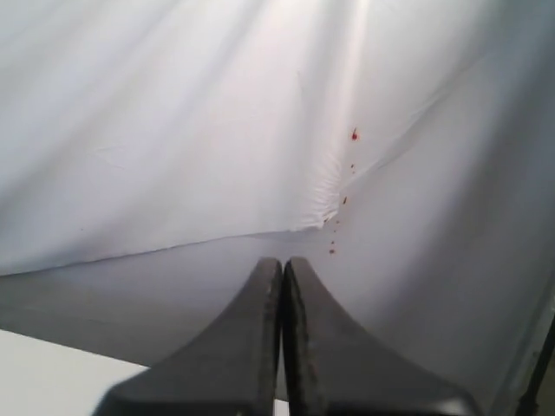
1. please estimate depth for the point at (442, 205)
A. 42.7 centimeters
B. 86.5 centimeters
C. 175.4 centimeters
B
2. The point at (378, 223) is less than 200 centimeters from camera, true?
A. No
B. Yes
B
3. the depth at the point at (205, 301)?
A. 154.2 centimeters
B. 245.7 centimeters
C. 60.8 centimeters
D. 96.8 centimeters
D
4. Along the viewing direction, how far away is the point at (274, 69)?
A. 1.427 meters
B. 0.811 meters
B
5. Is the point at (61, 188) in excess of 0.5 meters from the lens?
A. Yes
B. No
A
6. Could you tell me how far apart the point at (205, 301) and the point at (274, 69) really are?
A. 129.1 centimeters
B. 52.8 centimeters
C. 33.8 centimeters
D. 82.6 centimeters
B
